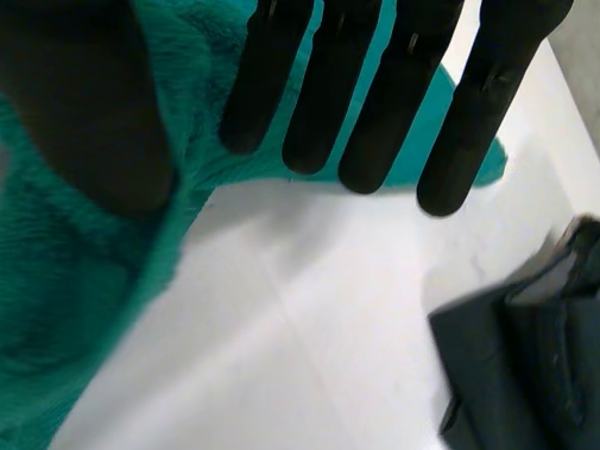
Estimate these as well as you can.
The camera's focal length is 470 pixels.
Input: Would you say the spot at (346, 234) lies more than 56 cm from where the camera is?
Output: No.
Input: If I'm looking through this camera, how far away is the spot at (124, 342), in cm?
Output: About 15.0 cm.
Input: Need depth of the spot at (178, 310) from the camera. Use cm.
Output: About 16.5 cm.
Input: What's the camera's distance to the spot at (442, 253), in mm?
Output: About 284 mm.
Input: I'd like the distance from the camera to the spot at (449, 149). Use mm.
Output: About 125 mm.
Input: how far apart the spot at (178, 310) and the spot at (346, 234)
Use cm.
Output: About 9.7 cm.
